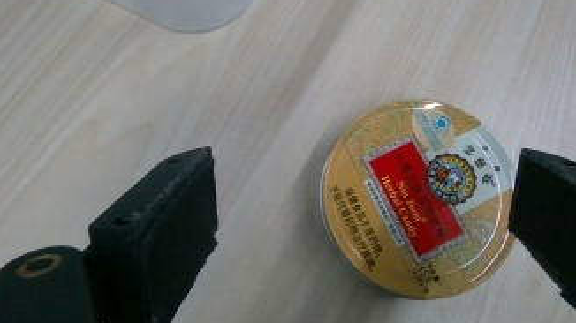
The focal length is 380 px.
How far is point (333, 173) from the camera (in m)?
0.135
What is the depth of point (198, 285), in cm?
14.4
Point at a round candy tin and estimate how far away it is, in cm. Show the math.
Position in the image: (417, 173)
Edge pixels: (414, 99), (419, 297)
Size in pixels = sqrt((419 - 414)^2 + (297 - 99)^2) = 198 px
Actual size ≈ 7.0 cm
Distance = focal length * actual size / size in pixels = 380 * 7.0 / 198 = 13.4 cm
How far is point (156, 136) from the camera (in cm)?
15.9
